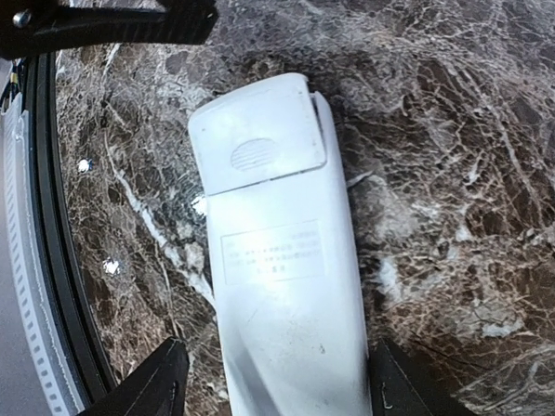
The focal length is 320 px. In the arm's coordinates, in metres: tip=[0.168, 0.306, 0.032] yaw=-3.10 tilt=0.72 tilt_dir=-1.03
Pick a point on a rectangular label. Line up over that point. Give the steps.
Rectangular label: at (285, 253)
Going straight down, the gripper lands at: (285, 351)
Error right in the picture ~ 0.000 m
Error up in the picture ~ 0.034 m
Picture right, in the arm's axes = (cos(yaw), sin(yaw)) = (cos(-3.10), sin(-3.10)) = (-0.999, -0.042)
Picture up, in the arm's axes = (-sin(yaw), cos(yaw)) = (0.042, -0.999)
Move = error right * picture right + error up * picture up = 0.000 * (-0.999, -0.042) + 0.034 * (0.042, -0.999) = (0.001, -0.034) m
New position = tip + move = (0.168, 0.306) + (0.001, -0.034) = (0.169, 0.272) m
Length of the move = sqrt(0.001**2 + (-0.034)**2) = 0.034 m
Lined up to begin with (within 0.02 m)? 0.034 >= 0.02, so no
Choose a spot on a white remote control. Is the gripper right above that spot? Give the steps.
White remote control: at (290, 306)
Going straight down, the gripper lands at: (285, 351)
Error right in the picture ~ 0.003 m
Error up in the picture ~ 0.016 m
Picture right, in the arm's axes = (cos(yaw), sin(yaw)) = (cos(-3.10), sin(-3.10)) = (-0.999, -0.042)
Picture up, in the arm's axes = (-sin(yaw), cos(yaw)) = (0.042, -0.999)
Move = error right * picture right + error up * picture up = 0.003 * (-0.999, -0.042) + 0.016 * (0.042, -0.999) = (-0.002, -0.016) m
New position = tip + move = (0.168, 0.306) + (-0.002, -0.016) = (0.166, 0.290) m
Length of the move = sqrt((-0.002)**2 + (-0.016)**2) = 0.016 m
Lined up (within 0.02 m)? 0.016 < 0.02, so yes
